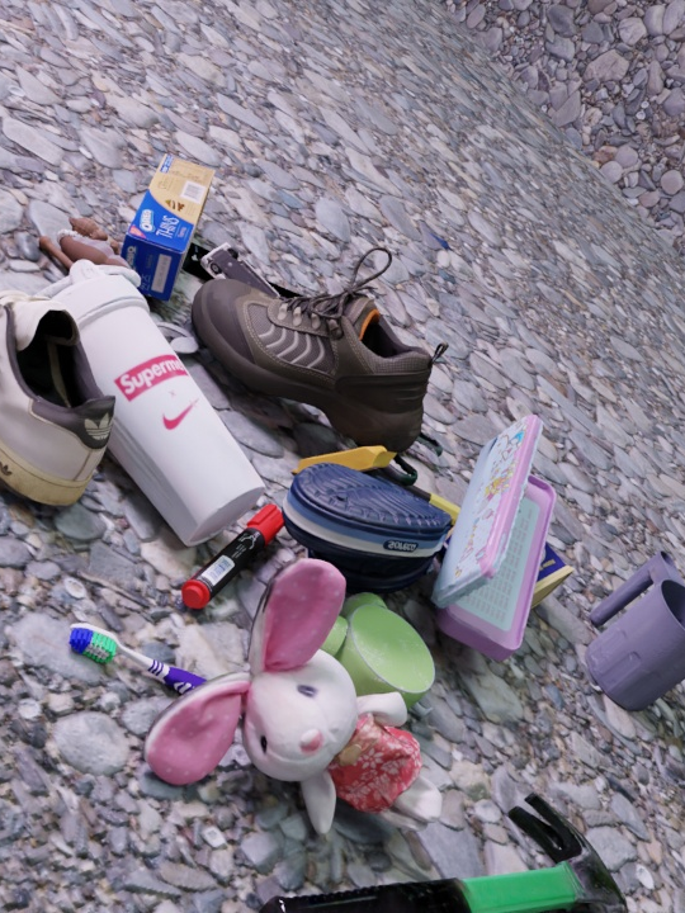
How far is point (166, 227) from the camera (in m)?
1.077
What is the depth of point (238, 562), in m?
0.847
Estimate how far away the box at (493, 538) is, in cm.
98.3
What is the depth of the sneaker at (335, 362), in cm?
100.7
